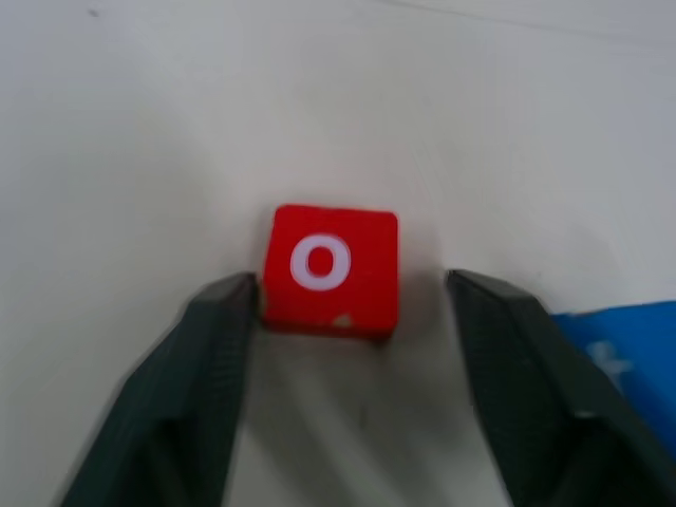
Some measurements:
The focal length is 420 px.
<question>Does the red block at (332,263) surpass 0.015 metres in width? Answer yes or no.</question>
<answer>yes</answer>
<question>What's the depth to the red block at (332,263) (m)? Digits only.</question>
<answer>0.097</answer>
